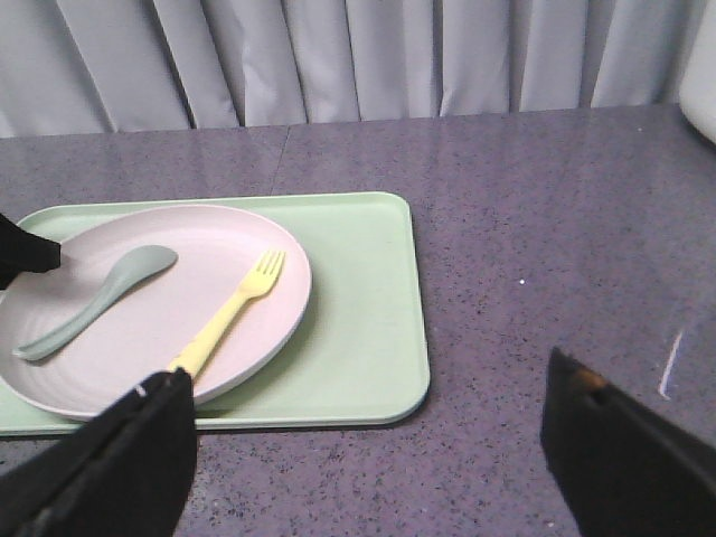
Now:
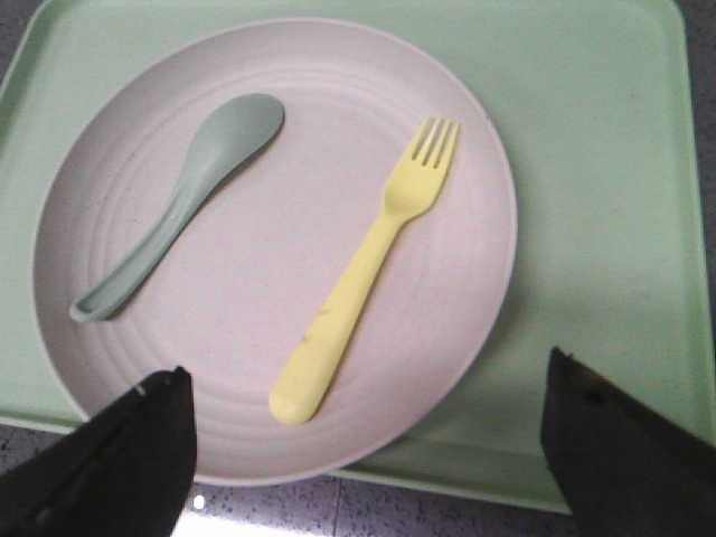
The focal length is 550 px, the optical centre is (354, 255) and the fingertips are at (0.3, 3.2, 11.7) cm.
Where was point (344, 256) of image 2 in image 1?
[209, 318]
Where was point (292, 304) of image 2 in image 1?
[171, 345]
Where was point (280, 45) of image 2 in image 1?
[177, 220]
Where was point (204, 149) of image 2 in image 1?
[120, 270]
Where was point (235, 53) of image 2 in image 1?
[148, 224]
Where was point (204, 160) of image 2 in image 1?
[120, 275]
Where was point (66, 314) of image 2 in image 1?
[9, 354]
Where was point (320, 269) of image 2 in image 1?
[192, 326]
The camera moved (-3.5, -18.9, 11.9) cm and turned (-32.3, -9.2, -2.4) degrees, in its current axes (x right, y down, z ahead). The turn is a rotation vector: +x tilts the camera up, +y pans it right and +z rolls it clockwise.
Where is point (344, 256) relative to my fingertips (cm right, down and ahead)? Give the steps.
Match in image 1: (209, 318)
Lens distortion: small
Corrected for the turn = (209, 318) rotated by (32.3, 9.2, 2.4) degrees = (297, -13)
Shift in y = -13 - 256 = -269 px
Pixels from centre = -13 - 255 = -268 px
Depth = (focal length * move down - pixels from centre * move ahead) / shift = (550 * (-18.9) - (-268) * 11.9) / (-269) = (-10395 - (-3189.2)) / (-269) = -7205.8 / (-269) = 26.8 cm
Right of the camera = (x - centre x) * depth / focal length = (344 - 354) * 26.8 / 550 = -0.5 cm
Down from the camera = (y - centre y) * depth / focal length = (256 - 255) * 26.8 / 550 = 0.0 cm
Offset = (right, down, depth) - fingertips = (-0.5, 0.0, 26.8) - (0.3, 3.2, 11.7) = (-0.8, -3.2, 15.1) cm
If I closed now, would that point be between the fingertips? no
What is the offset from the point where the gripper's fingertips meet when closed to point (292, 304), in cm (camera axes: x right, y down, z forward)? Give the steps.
Match in image 1: (171, 345)
Lens distortion: small
Corrected for the turn = (171, 345) rotated by (32.3, 9.2, 2.4) degrees = (260, 17)
Shift in y = 17 - 304 = -287 px
Pixels from centre = 17 - 255 = -238 px
Depth = (focal length * move down - pixels from centre * move ahead) / shift = (550 * (-18.9) - (-238) * 11.9) / (-287) = (-10395 - (-2832.2)) / (-287) = -7562.8 / (-287) = 26.4 cm
Right of the camera = (x - centre x) * depth / focal length = (292 - 354) * 26.4 / 550 = -3.0 cm
Down from the camera = (y - centre y) * depth / focal length = (304 - 255) * 26.4 / 550 = 2.4 cm
Offset = (right, down, depth) - fingertips = (-3.0, 2.4, 26.4) - (0.3, 3.2, 11.7) = (-3.3, -0.8, 14.7) cm
If I closed now, would that point be between the fingertips? no
